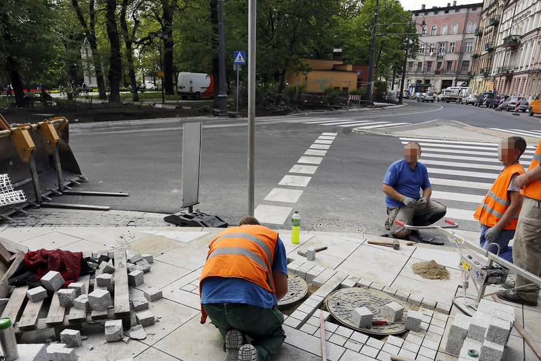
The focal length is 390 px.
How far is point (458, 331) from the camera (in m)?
3.281
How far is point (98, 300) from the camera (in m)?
3.600
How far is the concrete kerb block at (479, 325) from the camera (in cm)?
301.0
